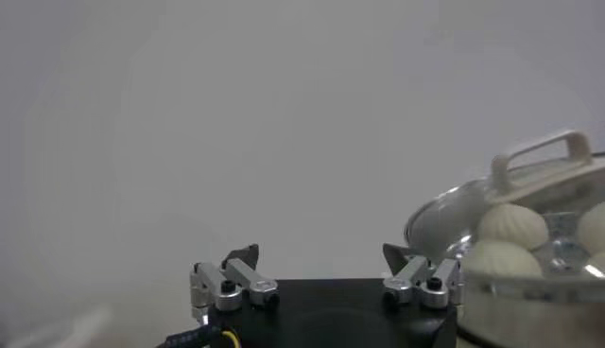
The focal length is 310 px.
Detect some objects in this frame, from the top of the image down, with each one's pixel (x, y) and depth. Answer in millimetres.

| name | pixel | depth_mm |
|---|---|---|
| white steamed bun | [521, 226] | 355 |
| metal steamer pot | [565, 307] | 194 |

